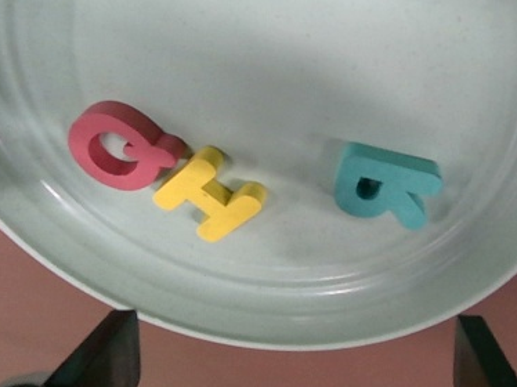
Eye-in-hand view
Question: Please report the left/right offset of the red letter at x=120, y=147 from the gripper.
Answer: It comes to 0.064 m left.

Question: How far in the gripper's pointing direction does the red letter at x=120, y=147 lie beyond the fingertips?
Answer: Approximately 0.030 m.

Question: What's the gripper-frame vertical offset between the gripper's line and the red letter at x=120, y=147?
Answer: Moving 0.057 m up aligns it.

